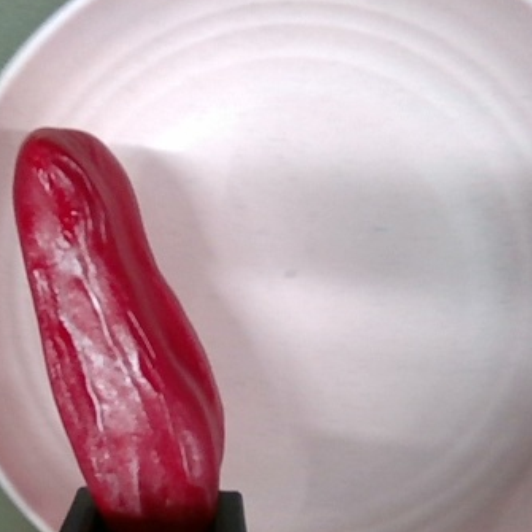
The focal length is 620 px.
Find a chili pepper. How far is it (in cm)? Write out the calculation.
Location: (137, 400)
Edges: (58, 412), (214, 380)
Size in the image = sqrt((214 - 58)**2 + (412 - 380)**2) = 159 px
Physical size ~ 3.4 cm
Distance from the camera = focal length * physical size / size in the image = 620 * 3.4 / 159 = 13.3 cm
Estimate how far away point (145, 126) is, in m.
0.18
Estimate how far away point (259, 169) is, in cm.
17.9
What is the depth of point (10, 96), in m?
0.17
